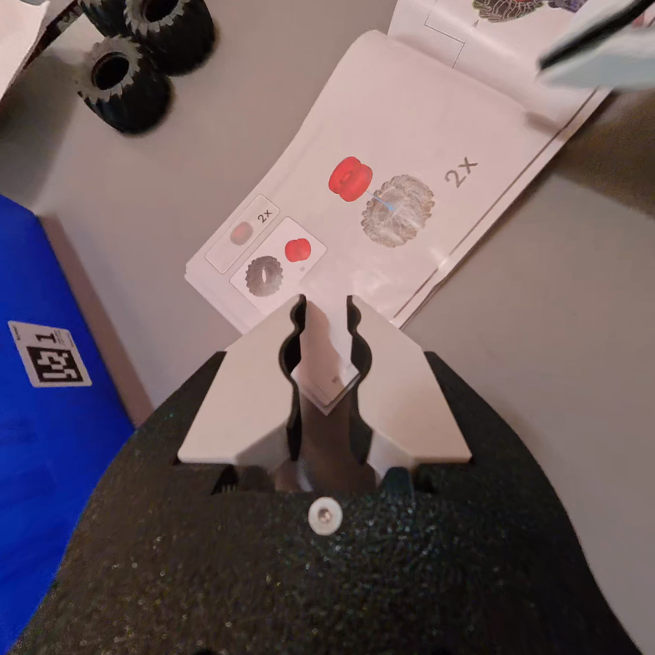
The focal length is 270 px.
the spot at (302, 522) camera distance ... 5 cm
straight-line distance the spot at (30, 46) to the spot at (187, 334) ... 23 cm
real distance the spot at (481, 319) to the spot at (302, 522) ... 13 cm
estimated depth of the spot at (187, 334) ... 17 cm
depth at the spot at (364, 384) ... 8 cm
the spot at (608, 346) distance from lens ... 13 cm
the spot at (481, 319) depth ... 14 cm
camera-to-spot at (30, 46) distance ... 19 cm
